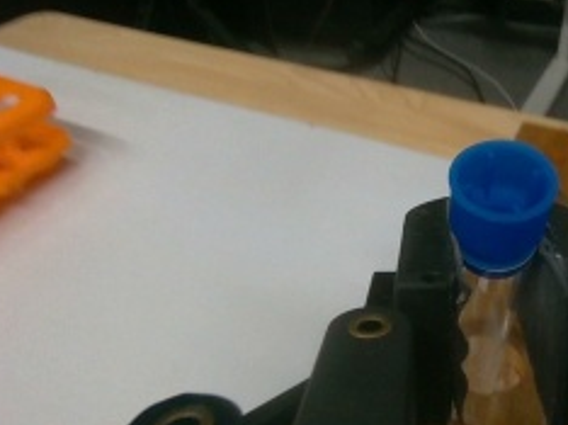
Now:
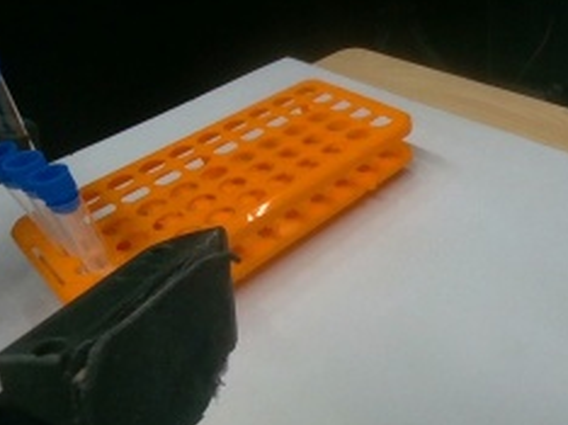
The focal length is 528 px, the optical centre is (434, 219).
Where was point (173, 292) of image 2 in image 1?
on the gripper
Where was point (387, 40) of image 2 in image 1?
[154, 5]
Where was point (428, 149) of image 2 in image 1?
[109, 132]
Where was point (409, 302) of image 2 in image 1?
[40, 338]
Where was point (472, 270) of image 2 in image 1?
[135, 279]
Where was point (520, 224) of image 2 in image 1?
[207, 210]
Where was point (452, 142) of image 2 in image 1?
[140, 119]
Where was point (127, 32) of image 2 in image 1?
out of view
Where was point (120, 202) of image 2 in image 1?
out of view
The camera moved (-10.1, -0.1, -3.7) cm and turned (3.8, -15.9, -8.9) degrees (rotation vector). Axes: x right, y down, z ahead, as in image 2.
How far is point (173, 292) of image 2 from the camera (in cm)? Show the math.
Match in image 1: it moves with the camera, so can't triangulate
Estimated depth: about 6.5 cm
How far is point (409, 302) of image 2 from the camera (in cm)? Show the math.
Match in image 1: (40, 338)
Lens distortion: small
Without the rotation = (40, 338) rotated by (-3.8, 15.9, 8.9) degrees = (216, 311)
Parallax in x = 216 - 409 = -193 px
Pixels from centre = 216 - 434 = -218 px
Depth = (focal length * move right - pixels from centre * move ahead) / parallax = (528 * (-10.1) - (-218) * (-3.7)) / (-193) = (-5332.8 - 806.6) / (-193) = -6139.4 / (-193) = 31.8 cm
